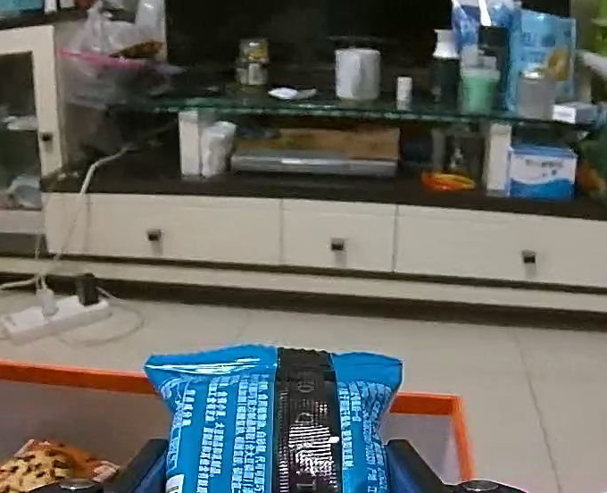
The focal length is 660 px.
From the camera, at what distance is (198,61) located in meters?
1.655

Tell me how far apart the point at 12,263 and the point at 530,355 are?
1233 millimetres

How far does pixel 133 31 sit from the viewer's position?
5.187 feet

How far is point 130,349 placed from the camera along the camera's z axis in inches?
52.03

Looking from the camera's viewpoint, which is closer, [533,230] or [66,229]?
[533,230]

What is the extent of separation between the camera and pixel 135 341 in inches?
53.29

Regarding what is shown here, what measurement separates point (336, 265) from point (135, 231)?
0.456m

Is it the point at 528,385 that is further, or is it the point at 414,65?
the point at 414,65

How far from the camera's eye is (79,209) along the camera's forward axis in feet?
4.810

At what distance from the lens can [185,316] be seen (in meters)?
1.463

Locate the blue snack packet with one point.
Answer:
[279,483]

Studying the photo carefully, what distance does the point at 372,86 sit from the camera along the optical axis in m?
1.398

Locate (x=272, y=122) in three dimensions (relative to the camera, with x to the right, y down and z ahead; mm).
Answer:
(-71, -289, 1538)

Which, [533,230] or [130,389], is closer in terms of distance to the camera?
[130,389]

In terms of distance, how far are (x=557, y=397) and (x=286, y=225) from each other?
25.74 inches

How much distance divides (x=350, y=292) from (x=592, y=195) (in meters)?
0.567

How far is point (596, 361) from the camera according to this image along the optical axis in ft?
4.226

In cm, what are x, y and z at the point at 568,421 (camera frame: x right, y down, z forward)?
(47.5, 30.3, 109.4)
